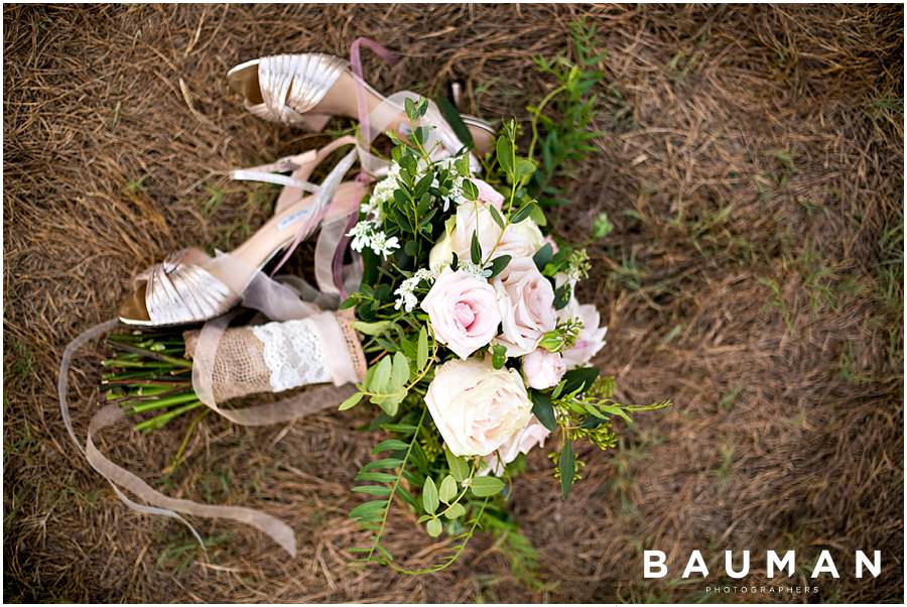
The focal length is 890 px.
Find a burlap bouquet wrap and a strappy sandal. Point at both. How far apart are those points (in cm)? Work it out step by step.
Burlap bouquet wrap: pixel (282, 357), depth ≈ 73.0 cm
Strappy sandal: pixel (321, 94), depth ≈ 76.4 cm
Offset in the image plane ≈ 22.6 cm
Depth offset = 76.4 - 73.0 = 3.4 cm
Total distance = sqrt(offset in the image plane^2 + depth offset^2) = sqrt(22.6^2 + 3.4^2) = 22.9 cm
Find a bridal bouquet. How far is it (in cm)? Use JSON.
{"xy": [386, 316], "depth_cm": 66.5}
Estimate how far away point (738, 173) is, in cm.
82.7
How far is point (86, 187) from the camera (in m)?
0.799
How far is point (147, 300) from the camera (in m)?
0.745
